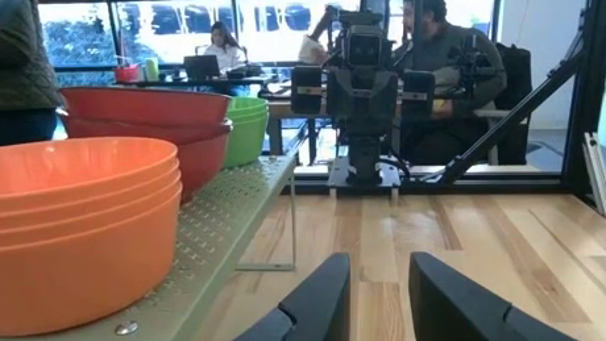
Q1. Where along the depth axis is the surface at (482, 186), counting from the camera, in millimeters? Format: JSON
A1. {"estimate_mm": 731}

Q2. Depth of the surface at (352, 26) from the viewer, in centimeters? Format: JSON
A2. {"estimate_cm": 59.2}

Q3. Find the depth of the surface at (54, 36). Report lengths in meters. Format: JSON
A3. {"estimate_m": 4.425}

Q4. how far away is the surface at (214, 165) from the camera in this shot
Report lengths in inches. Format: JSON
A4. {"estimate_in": 13.4}

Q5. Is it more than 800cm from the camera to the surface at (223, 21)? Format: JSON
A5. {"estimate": false}

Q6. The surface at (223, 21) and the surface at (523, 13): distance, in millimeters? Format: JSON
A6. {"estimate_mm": 2685}

